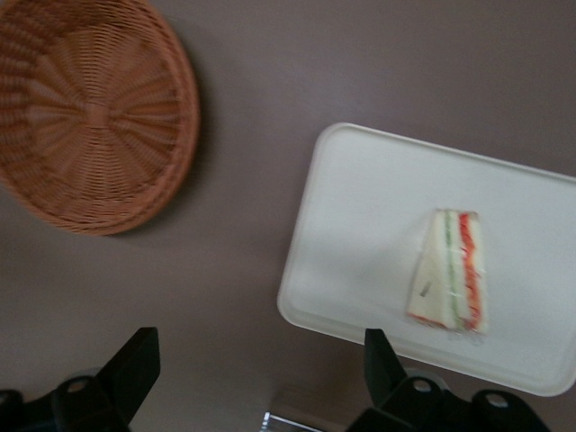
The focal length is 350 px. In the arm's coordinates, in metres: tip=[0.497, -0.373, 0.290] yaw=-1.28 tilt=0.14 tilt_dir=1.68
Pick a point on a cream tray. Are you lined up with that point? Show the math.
Cream tray: pixel (360, 226)
Where the gripper would land: (311, 230)
Gap right in the image ~ 0.061 m
Gap up in the image ~ 0.006 m
Image right, in the arm's axes = (cos(yaw), sin(yaw)) = (cos(-1.28), sin(-1.28)) = (0.287, -0.958)
Image up, in the arm's axes = (-sin(yaw), cos(yaw)) = (0.958, 0.287)
Move = gap right * image right + gap up * image up = 0.061 * (0.287, -0.958) + 0.006 * (0.958, 0.287) = (0.023, -0.057) m
Target = tip + move = (0.497, -0.373) + (0.023, -0.057) = (0.520, -0.430) m
Distance to move = sqrt(0.023**2 + (-0.057)**2) = 0.061 m
Lined up (within 0.02 m)? 0.061 >= 0.02, so no
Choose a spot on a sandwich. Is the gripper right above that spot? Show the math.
Sandwich: pixel (450, 271)
Where the gripper would land: (311, 230)
Gap right in the image ~ 0.169 m
Gap up in the image ~ -0.048 m
Image right, in the arm's axes = (cos(yaw), sin(yaw)) = (cos(-1.28), sin(-1.28)) = (0.287, -0.958)
Image up, in the arm's axes = (-sin(yaw), cos(yaw)) = (0.958, 0.287)
Move = gap right * image right + gap up * image up = 0.169 * (0.287, -0.958) + (-0.048) * (0.958, 0.287) = (0.003, -0.176) m
Target = tip + move = (0.497, -0.373) + (0.003, -0.176) = (0.500, -0.549) m
Distance to move = sqrt(0.003**2 + (-0.176)**2) = 0.176 m
Lined up (within 0.02 m)? 0.176 >= 0.02, so no
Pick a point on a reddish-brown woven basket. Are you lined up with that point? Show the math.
Reddish-brown woven basket: pixel (91, 118)
Where the gripper would land: (311, 230)
Gap right in the image ~ -0.283 m
Gap up in the image ~ 0.145 m
Image right, in the arm's axes = (cos(yaw), sin(yaw)) = (cos(-1.28), sin(-1.28)) = (0.287, -0.958)
Image up, in the arm's axes = (-sin(yaw), cos(yaw)) = (0.958, 0.287)
Move = gap right * image right + gap up * image up = -0.283 * (0.287, -0.958) + 0.145 * (0.958, 0.287) = (0.058, 0.313) m
Target = tip + move = (0.497, -0.373) + (0.058, 0.313) = (0.555, -0.060) m
Distance to move = sqrt(0.058**2 + 0.313**2) = 0.318 m
Lined up (within 0.02 m)? 0.318 >= 0.02, so no
